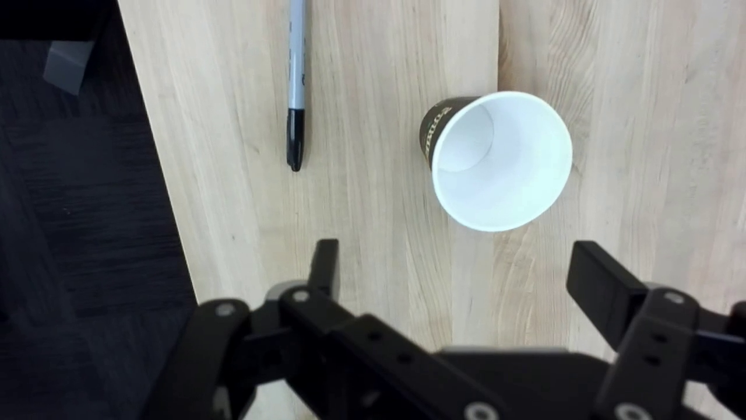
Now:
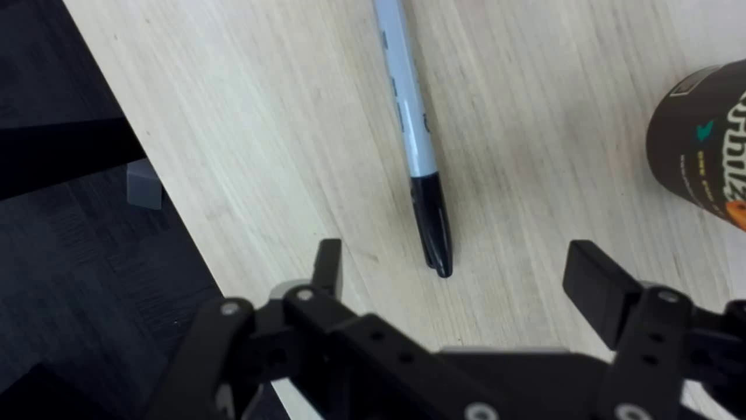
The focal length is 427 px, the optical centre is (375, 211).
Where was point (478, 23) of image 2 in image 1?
[345, 34]
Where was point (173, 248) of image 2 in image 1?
[80, 137]
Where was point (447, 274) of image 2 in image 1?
[297, 170]
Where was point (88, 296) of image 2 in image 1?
out of view
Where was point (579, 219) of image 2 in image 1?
[377, 160]
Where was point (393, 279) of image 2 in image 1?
[265, 166]
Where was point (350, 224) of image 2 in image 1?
[247, 125]
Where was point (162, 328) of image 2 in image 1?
[49, 212]
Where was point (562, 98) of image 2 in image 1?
[381, 90]
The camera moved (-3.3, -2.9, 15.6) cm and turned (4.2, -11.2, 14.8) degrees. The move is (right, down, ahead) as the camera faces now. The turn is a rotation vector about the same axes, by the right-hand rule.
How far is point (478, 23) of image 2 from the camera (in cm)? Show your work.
Match in image 1: (345, 34)
Lens distortion: small
Without the rotation = (345, 34) rotated by (-4.2, 11.2, -14.8) degrees = (388, 73)
Parallax in x = 388 − 478 = -90 px
Pixels from centre = 388 − 375 = 13 px
Depth = (focal length × move right − pixels from centre × move ahead) ÷ parallax = (427 × (-3.3) − 13 × 15.6) ÷ (-90) = (-1409.1 − 202.8) ÷ (-90) = -1611.9 ÷ (-90) = 17.9 cm
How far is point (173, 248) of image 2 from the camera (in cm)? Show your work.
Match in image 1: (80, 137)
Lens distortion: small
Without the rotation = (80, 137) rotated by (-4.2, 11.2, -14.8) degrees = (186, 234)
Parallax in y = 234 − 248 = -14 px
Pixels from centre = 234 − 211 = 23 px
Depth = (focal length × move down − pixels from centre × move ahead) ÷ parallax = (427 × (-2.9) − 23 × 15.6) ÷ (-14) = (-1238.3 − 358.8) ÷ (-14) = -1597.1 ÷ (-14) = 114.1 cm
